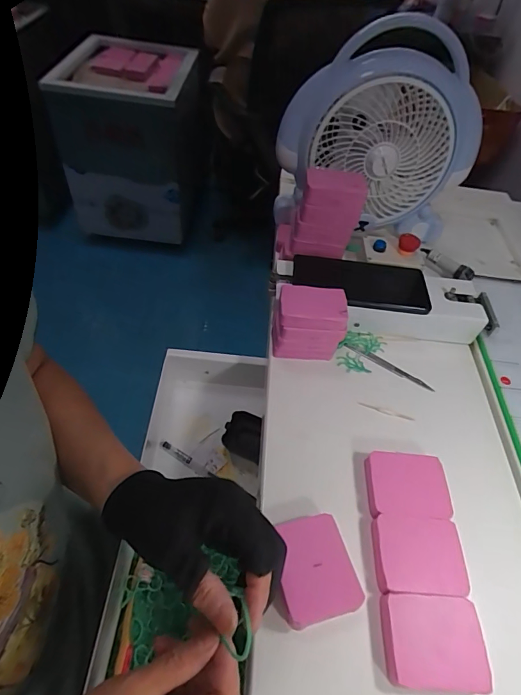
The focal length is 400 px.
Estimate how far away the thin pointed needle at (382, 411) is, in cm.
43.5
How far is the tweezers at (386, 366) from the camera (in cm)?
47.6
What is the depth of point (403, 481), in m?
0.365
